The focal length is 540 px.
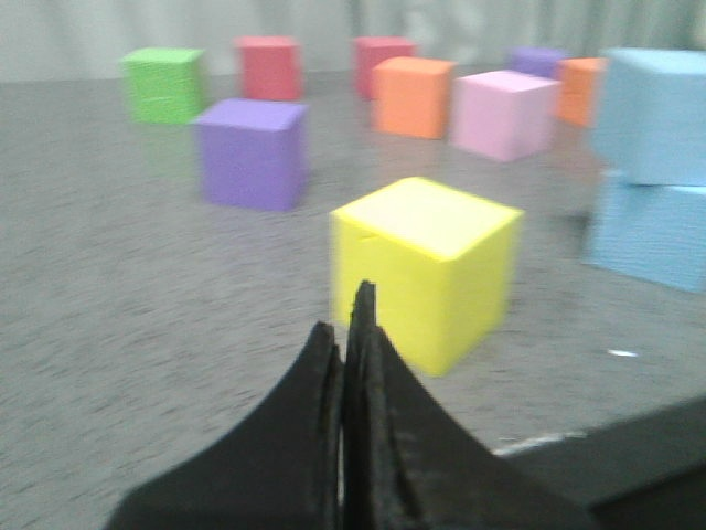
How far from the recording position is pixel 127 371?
0.770 ft

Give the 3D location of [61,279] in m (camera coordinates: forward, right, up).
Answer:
(0.292, -0.157, -0.021)

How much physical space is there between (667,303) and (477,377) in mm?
130

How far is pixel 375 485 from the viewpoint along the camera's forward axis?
6.8 centimetres

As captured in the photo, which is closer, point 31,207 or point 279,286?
point 279,286

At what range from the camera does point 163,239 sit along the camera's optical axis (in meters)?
0.34

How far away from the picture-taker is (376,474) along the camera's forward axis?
0.07 meters

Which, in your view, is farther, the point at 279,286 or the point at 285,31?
the point at 285,31

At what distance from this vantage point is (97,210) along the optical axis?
36.4 centimetres

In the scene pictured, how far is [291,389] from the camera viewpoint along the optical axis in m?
0.09

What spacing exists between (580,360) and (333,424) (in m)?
0.20

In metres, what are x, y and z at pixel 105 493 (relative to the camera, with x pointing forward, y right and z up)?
(0.184, -0.084, -0.085)

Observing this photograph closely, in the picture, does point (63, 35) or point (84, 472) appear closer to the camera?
point (84, 472)

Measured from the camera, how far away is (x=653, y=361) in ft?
0.83

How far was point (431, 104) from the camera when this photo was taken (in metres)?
0.50

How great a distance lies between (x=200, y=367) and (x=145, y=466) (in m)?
0.05

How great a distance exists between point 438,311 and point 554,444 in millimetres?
66

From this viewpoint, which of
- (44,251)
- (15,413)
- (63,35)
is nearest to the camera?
(15,413)

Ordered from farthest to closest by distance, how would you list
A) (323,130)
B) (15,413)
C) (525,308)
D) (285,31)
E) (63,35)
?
(285,31), (63,35), (323,130), (525,308), (15,413)

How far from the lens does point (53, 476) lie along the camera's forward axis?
0.19 meters

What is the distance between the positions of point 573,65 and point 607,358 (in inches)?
15.88

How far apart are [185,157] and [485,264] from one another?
0.31 metres

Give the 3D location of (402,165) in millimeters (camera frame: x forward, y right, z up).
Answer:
(460, 41, 64)
